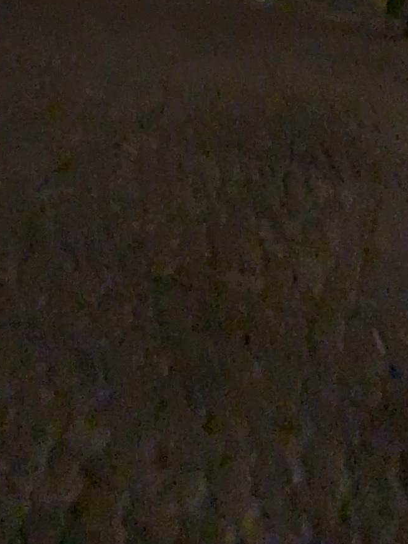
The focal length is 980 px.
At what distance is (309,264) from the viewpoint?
11.3 ft

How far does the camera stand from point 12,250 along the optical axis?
312 cm

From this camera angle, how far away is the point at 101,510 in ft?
6.36

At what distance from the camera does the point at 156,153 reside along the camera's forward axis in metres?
4.49

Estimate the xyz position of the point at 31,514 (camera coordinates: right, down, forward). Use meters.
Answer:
(-0.32, 0.45, 1.89)

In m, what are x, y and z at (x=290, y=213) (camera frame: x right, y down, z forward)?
(0.35, -0.24, 3.97)

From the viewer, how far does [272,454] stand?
7.30ft

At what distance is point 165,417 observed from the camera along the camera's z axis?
2303 millimetres

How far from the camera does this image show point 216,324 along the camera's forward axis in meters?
2.84

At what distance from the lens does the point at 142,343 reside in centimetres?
265

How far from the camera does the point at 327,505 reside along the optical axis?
2.07 m
